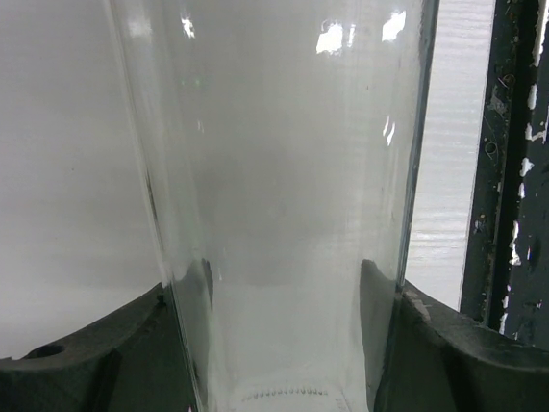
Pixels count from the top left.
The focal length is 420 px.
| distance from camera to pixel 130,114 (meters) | 0.213 |
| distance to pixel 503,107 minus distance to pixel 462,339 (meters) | 0.127 |
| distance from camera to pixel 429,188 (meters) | 0.212 |
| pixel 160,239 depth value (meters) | 0.226 |
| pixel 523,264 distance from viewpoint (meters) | 0.216 |
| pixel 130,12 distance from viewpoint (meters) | 0.198 |
